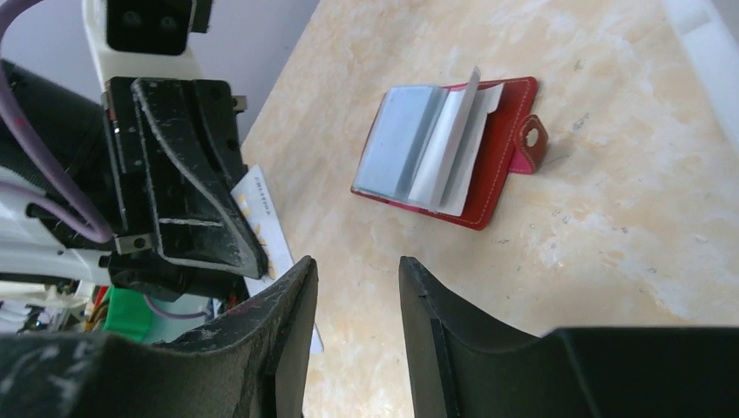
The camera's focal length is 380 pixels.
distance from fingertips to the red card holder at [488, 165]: 5in
